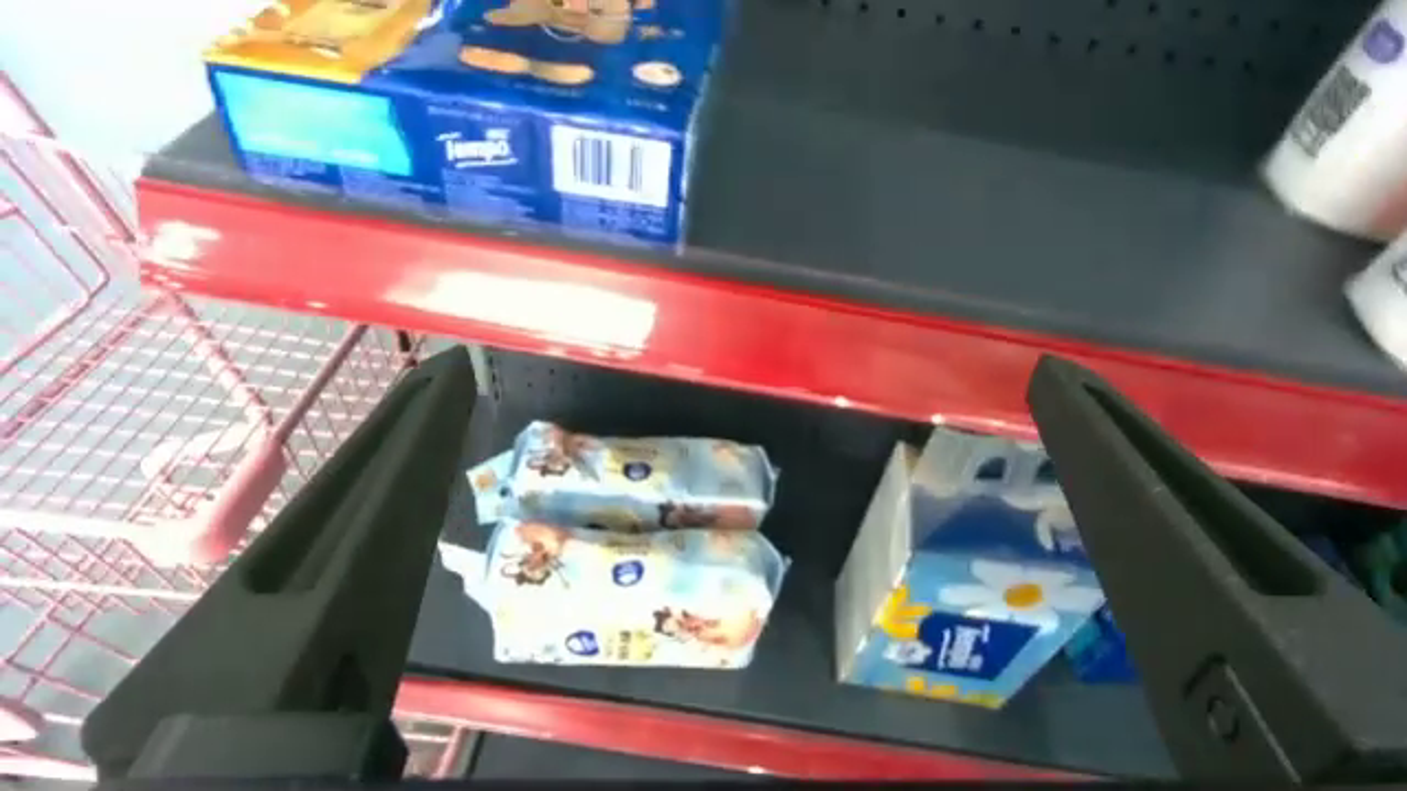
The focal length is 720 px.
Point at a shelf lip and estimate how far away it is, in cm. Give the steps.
Location: (519, 295)
Endpoints: (763, 392), (781, 290)
Size in pixels = √((781 − 763)² + (392 − 290)²) = 104 px
Physical size ≈ 3.8 cm
Distance = focal length × physical size ÷ size in pixels = 720 × 3.8 ÷ 104 = 26.3 cm
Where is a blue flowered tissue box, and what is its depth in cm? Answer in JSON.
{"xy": [970, 592], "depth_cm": 47.4}
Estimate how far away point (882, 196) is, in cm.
30.9
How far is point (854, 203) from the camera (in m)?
0.302
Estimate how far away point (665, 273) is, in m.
0.260
